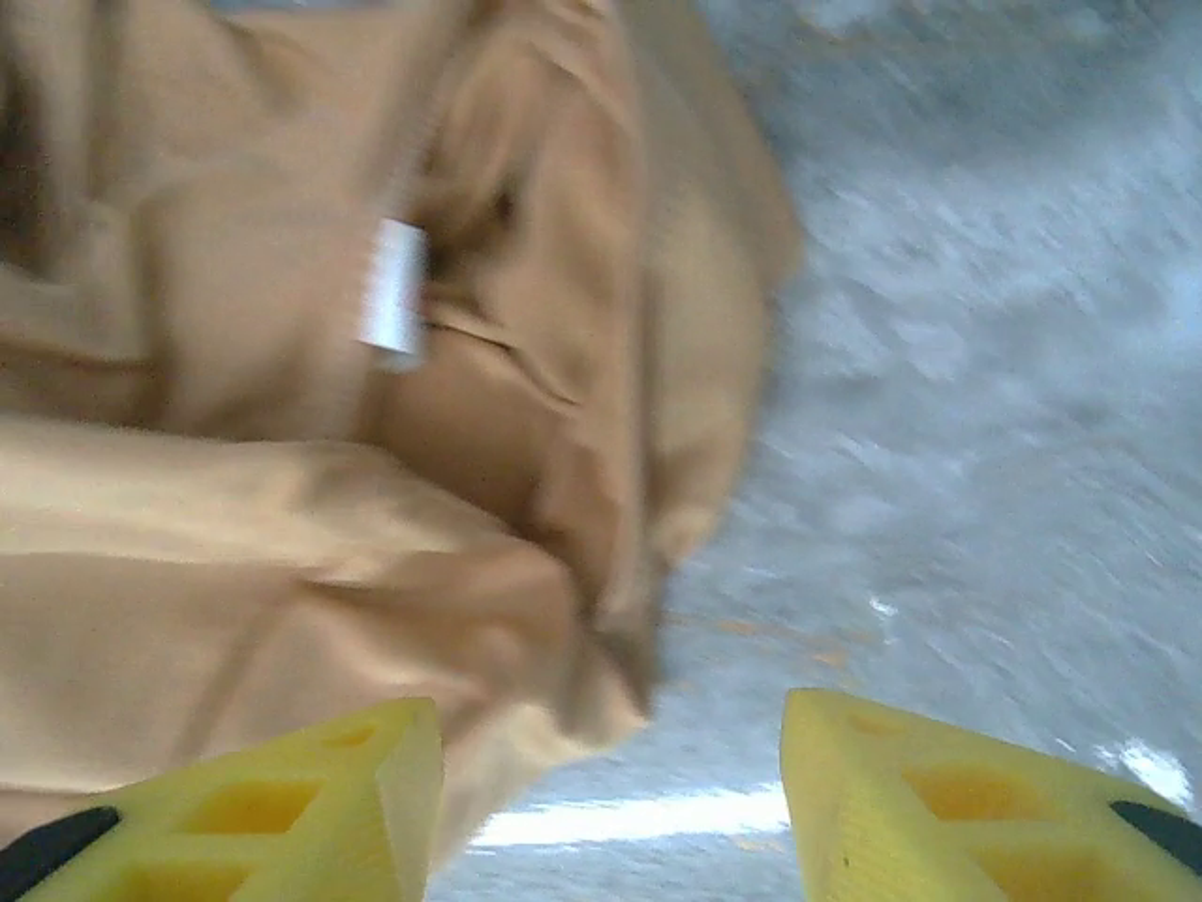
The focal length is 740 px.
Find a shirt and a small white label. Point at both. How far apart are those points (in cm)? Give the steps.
Shirt: pixel (282, 527), depth ≈ 14.2 cm
Small white label: pixel (393, 288), depth ≈ 15.0 cm
Difference across the image ≈ 5.2 cm
Depth difference = 15.0 − 14.2 = 0.8 cm
Total distance = √(difference across the image² + depth difference²) = √(5.2² + 0.8²) = 5.3 cm
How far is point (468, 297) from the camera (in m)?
0.161
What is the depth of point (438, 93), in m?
0.164
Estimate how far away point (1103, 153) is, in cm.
14.4
